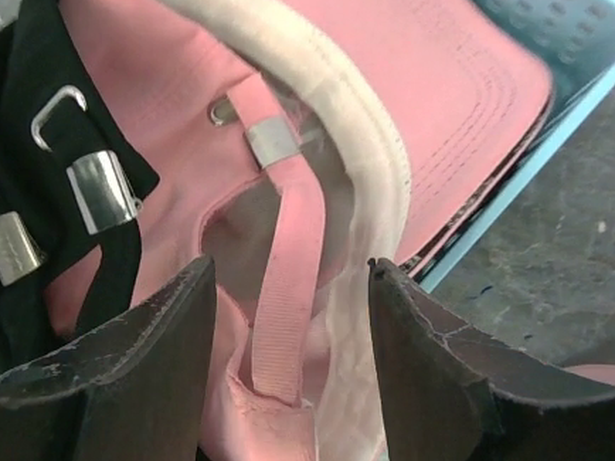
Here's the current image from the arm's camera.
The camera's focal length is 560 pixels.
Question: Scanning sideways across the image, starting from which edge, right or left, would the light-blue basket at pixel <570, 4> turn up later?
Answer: left

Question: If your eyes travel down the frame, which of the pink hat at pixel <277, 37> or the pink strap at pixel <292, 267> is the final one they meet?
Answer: the pink strap

